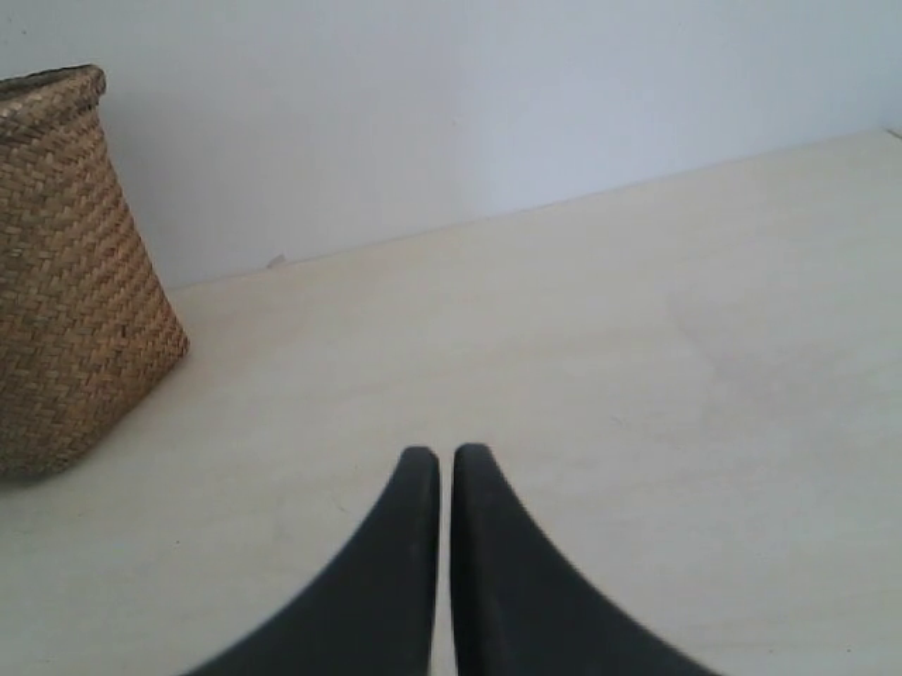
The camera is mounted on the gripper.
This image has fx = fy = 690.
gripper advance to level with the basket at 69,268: 355 millimeters.
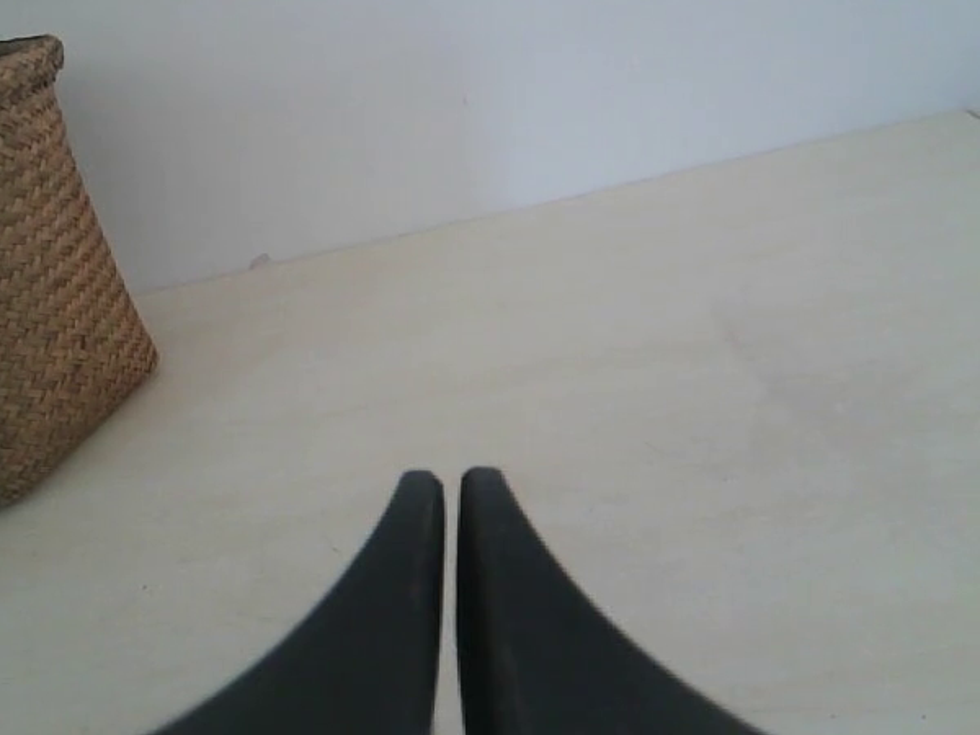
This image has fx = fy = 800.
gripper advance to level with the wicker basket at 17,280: 350 millimeters.
